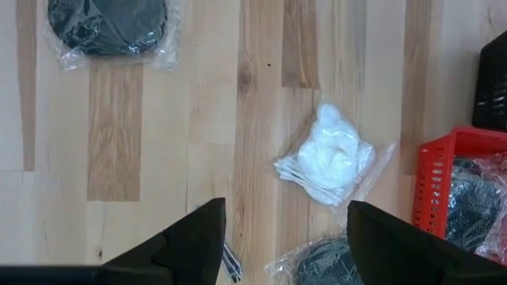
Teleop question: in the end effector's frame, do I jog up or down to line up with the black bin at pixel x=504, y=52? The gripper should go up.
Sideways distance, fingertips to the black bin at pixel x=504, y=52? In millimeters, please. Something like 225 mm right.
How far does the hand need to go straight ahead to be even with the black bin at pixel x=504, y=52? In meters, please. Around 0.199 m to go.
